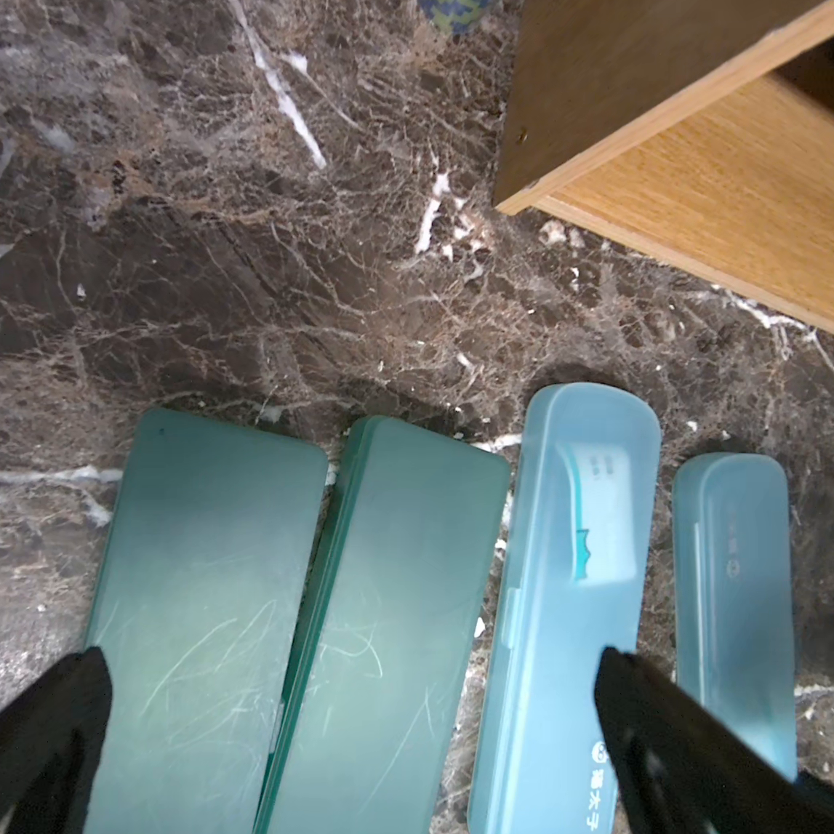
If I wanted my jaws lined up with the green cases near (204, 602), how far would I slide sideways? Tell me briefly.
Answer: Looks like 5.4 cm left.
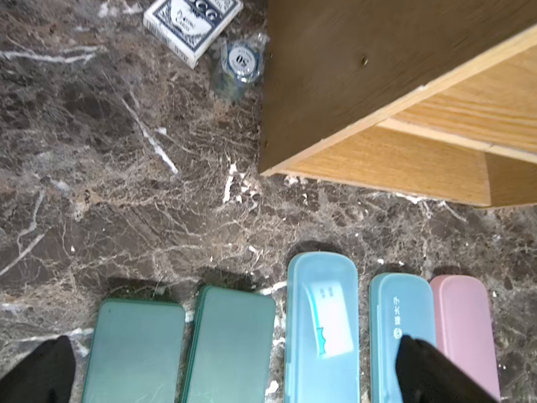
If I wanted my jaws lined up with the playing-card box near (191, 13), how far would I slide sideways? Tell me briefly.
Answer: Looks like 5.1 cm left.
